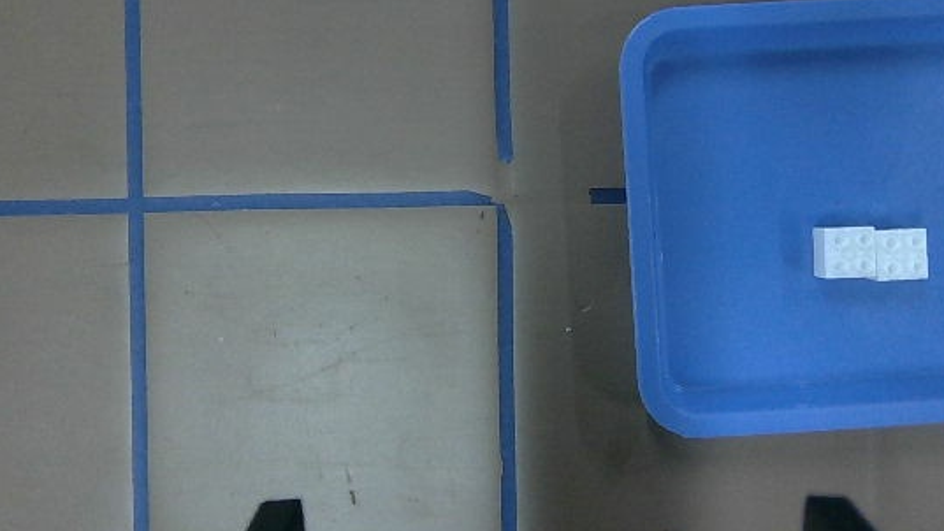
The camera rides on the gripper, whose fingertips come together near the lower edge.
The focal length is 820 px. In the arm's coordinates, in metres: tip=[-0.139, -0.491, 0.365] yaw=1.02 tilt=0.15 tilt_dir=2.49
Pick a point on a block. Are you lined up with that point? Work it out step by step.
Block: at (844, 250)
Spot straight below the gripper: (511, 322)
Gap right in the image ≈ 0.209 m
Gap up in the image ≈ 0.043 m
Image right, in the arm's axes = (cos(yaw), sin(yaw)) = (cos(1.02), sin(1.02)) = (0.523, 0.852)
Image up, in the arm's axes = (-sin(yaw), cos(yaw)) = (-0.852, 0.523)
Move = gap right × image right + gap up × image up = 0.209 × (0.523, 0.852) + 0.043 × (-0.852, 0.523) = (0.073, 0.201) m
Target = tip + move = (-0.139, -0.491) + (0.073, 0.201) = (-0.066, -0.290) m
Length of the move = √(0.073² + 0.201²) = 0.214 m
Lined up (within 0.02 m)? 0.214 ≥ 0.02, so no
